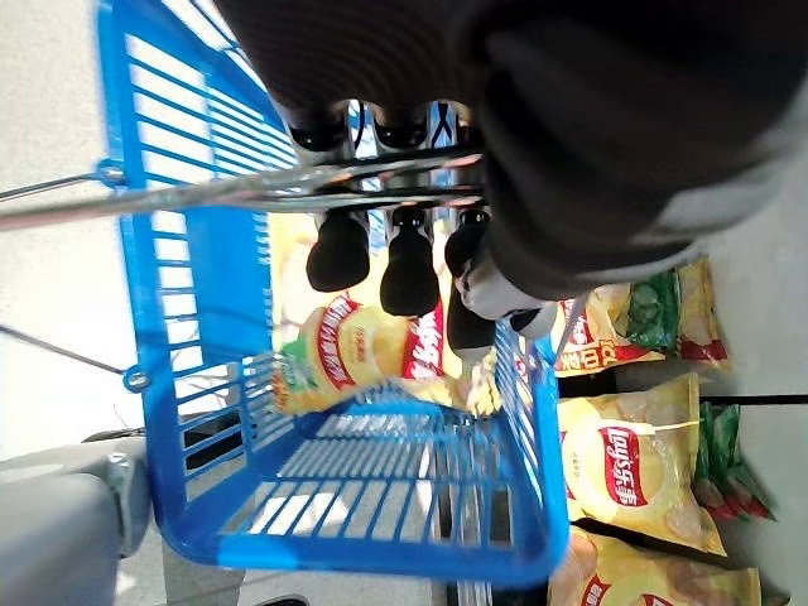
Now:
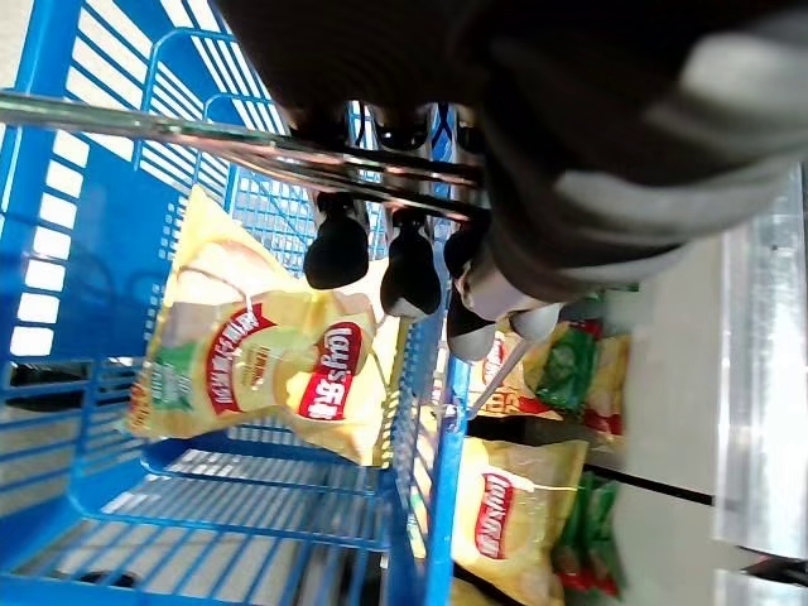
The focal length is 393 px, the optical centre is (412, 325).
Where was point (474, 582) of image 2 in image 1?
[619, 536]
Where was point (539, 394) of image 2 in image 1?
[631, 340]
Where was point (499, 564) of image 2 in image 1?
[641, 511]
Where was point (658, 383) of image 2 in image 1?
[752, 297]
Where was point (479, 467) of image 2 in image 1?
[592, 424]
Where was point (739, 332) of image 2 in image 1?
out of view
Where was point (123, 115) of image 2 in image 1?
moved
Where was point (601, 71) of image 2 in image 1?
on the gripper
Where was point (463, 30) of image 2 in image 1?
on the gripper
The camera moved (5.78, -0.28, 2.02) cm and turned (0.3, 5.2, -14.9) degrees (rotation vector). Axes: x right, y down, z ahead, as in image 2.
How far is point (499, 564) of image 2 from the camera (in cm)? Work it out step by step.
Match in image 1: (641, 511)
Lens distortion: small
With the camera's turn undone = (641, 511) rotated by (-0.3, -5.2, 14.9) degrees = (544, 552)
Disparity in x = 544 − 499 = 45 px
Pixels from centre = 544 − 412 = 132 px
Depth = (focal length × move right − pixels from centre × move ahead) / disparity = (393 × 5.78 − 132 × 2.02) / 45 = (2271.54 − 266.64) / 45 = 2004.9 / 45 = 44.6 cm
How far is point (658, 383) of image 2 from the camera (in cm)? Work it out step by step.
Match in image 1: (752, 297)
Lens distortion: small
With the camera's turn undone = (752, 297) rotated by (-0.3, -5.2, 14.9) degrees = (690, 379)
Disparity in x = 690 − 658 = 32 px
Pixels from centre = 690 − 412 = 278 px
Depth = (focal length × move right − pixels from centre × move ahead) / disparity = (393 × 5.78 − 278 × 2.02) / 32 = (2271.54 − 561.56) / 32 = 1709.98 / 32 = 53.4 cm
